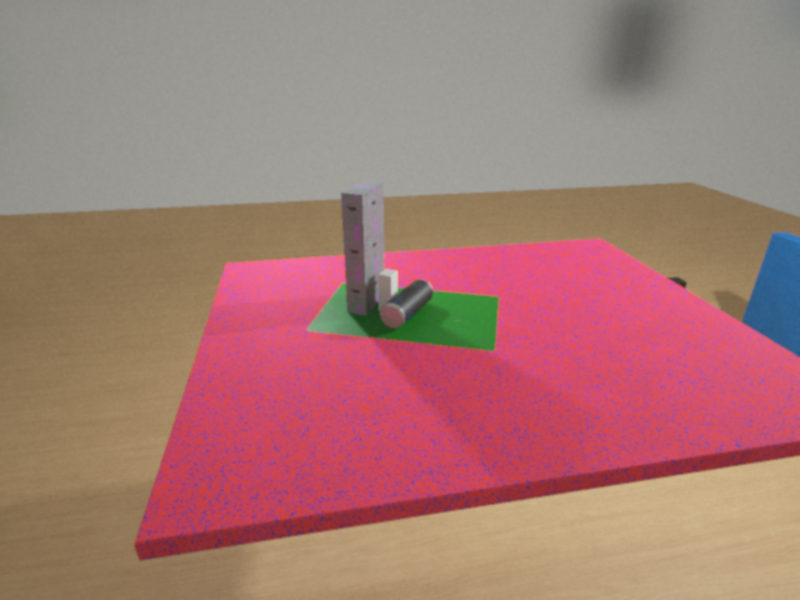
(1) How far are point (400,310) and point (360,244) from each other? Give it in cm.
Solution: 14.4 centimetres
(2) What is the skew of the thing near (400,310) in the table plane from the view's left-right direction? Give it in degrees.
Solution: 62 deg
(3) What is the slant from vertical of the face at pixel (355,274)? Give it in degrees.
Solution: 0 deg
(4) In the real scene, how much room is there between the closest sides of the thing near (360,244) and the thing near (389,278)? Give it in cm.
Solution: 1.5 centimetres
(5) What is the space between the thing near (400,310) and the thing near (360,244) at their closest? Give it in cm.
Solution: 4.4 centimetres
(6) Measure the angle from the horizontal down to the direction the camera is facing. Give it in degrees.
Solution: 26 deg
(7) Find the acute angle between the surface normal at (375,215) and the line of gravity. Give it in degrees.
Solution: 90 deg
